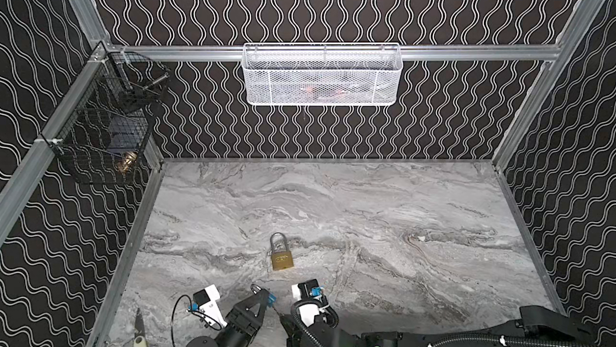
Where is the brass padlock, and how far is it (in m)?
(280, 259), 0.982 m
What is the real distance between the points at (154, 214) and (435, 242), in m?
0.839
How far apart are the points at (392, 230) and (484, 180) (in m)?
0.385
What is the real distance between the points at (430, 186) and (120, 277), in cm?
97.5
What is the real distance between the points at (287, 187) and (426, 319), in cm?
56.3
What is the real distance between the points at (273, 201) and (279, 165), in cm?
15.5
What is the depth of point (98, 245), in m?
0.930
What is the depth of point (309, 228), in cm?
106.7
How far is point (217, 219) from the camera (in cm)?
108.3
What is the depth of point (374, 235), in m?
1.050
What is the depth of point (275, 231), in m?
1.052
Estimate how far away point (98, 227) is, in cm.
93.3
